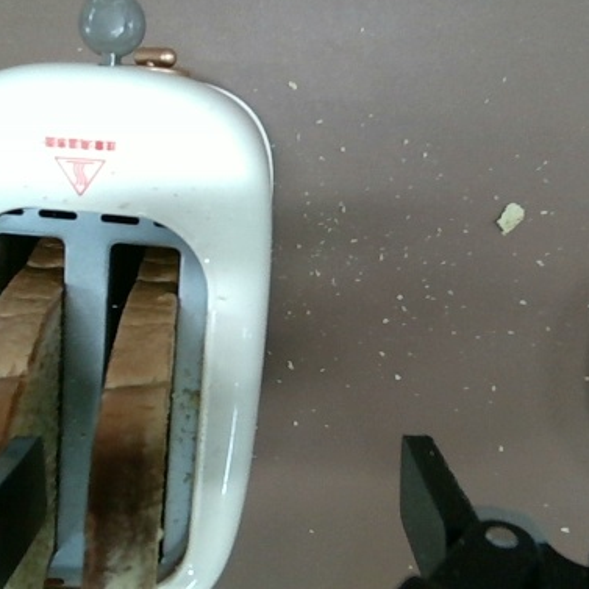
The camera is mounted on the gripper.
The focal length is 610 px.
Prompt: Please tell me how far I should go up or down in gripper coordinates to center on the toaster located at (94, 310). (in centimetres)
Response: 2.5 up

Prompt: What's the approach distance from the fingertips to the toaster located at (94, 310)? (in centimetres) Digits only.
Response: 5.8

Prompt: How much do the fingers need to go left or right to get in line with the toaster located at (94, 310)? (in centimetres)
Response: 5.1 left

